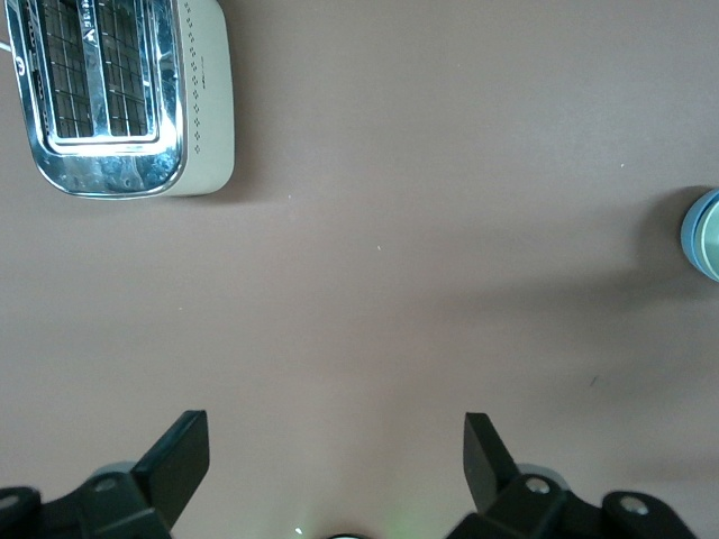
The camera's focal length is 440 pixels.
- distance from camera to the table at (337,462): 67 centimeters
- distance camera to point (155,39): 40 centimeters
- depth offset point (553,94) relative to point (470,466): 42 centimeters
- point (407,503) z-depth: 68 centimeters
- sensor-to-point (422,468) distance: 67 centimeters
